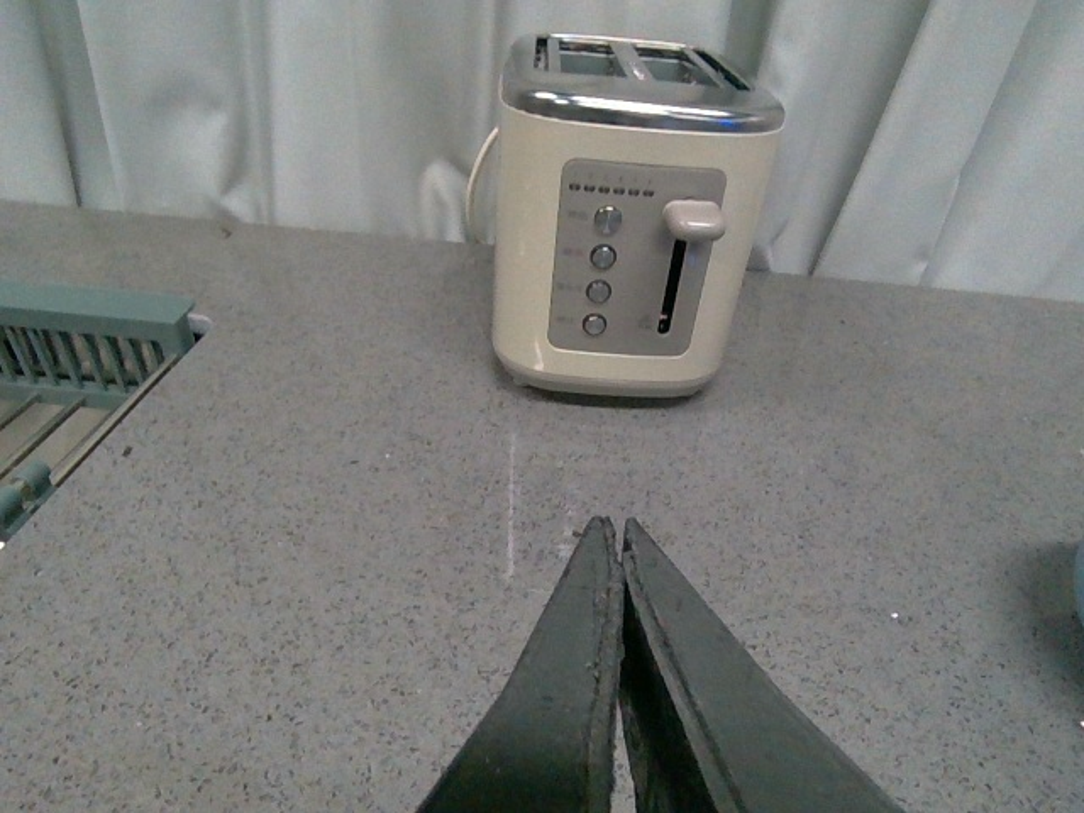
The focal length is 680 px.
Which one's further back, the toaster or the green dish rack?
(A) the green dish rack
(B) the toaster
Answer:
(A)
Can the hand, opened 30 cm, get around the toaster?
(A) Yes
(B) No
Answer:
(A)
